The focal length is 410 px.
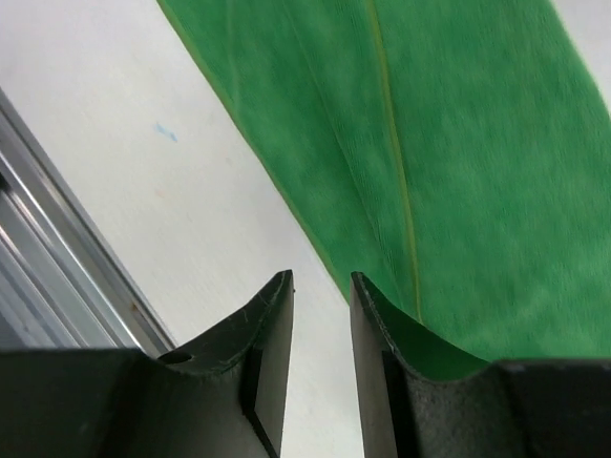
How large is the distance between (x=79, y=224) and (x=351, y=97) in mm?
199

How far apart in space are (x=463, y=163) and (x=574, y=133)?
0.162ft

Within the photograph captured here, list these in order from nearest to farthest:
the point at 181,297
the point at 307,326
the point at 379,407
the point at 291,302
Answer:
the point at 379,407 < the point at 291,302 < the point at 307,326 < the point at 181,297

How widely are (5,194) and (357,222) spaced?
0.240 metres

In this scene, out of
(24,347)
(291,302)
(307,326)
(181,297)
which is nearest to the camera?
(291,302)

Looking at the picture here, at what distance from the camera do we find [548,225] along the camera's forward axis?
0.191 meters

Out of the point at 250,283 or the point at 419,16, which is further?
the point at 250,283

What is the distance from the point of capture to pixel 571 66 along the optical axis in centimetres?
17.4

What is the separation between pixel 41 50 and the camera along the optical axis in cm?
25.5

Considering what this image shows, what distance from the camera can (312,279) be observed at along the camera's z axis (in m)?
0.238

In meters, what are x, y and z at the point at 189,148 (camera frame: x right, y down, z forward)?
(-0.067, -0.046, 0.241)

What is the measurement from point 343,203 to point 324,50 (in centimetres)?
7.6

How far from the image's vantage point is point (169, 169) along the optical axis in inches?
9.75

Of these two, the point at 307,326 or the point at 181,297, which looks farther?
the point at 181,297

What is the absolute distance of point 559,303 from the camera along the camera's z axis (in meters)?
0.198

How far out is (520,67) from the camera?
0.178 meters

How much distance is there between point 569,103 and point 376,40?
91 mm

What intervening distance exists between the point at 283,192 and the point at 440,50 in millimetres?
105

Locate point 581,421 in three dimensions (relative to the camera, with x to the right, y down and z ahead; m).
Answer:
(0.021, 0.014, 0.030)

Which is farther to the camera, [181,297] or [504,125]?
[181,297]

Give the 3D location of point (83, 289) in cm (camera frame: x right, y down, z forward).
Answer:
(-15.1, 4.1, 28.6)

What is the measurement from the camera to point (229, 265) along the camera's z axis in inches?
9.91

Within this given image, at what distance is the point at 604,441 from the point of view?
29 millimetres
